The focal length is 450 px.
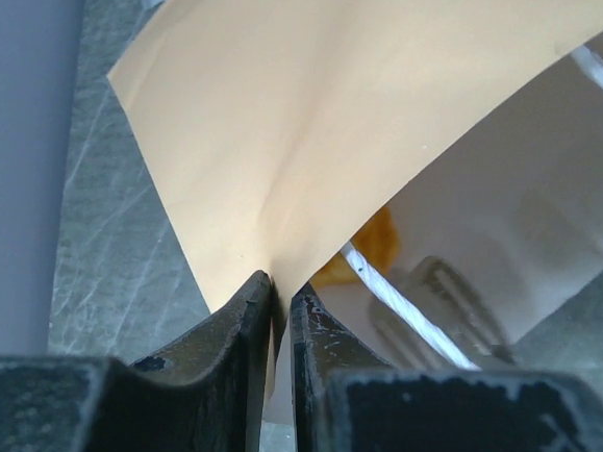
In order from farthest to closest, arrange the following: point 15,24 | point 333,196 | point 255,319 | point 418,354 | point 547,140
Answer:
1. point 15,24
2. point 418,354
3. point 547,140
4. point 333,196
5. point 255,319

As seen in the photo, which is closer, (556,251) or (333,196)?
(333,196)

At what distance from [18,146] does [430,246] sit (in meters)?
0.390

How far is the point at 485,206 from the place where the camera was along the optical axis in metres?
0.295

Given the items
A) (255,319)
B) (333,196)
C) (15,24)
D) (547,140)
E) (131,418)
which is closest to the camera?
(131,418)

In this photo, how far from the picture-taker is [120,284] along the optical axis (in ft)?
1.381

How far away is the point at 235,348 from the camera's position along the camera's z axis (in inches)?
3.24

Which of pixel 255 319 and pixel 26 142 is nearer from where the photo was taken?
pixel 255 319

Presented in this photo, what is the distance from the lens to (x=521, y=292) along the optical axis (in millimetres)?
300

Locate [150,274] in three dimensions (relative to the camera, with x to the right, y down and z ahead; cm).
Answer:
(-13.8, 4.4, 41.0)

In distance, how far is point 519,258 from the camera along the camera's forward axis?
0.976 feet

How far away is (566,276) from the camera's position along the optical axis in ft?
0.967

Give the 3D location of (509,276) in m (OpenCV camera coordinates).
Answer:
(0.139, 0.034, 0.299)

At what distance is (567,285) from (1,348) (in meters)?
0.484

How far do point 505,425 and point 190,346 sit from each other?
6.3 cm

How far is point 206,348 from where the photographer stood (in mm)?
81

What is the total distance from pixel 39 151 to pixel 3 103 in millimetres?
53

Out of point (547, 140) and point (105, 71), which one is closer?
point (547, 140)

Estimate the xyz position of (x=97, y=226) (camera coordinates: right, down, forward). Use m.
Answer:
(-0.199, 0.001, 0.435)

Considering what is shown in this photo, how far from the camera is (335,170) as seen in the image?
0.457 feet

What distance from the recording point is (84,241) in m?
0.439

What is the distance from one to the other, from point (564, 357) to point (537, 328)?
2.4 cm

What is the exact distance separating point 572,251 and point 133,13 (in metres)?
0.434
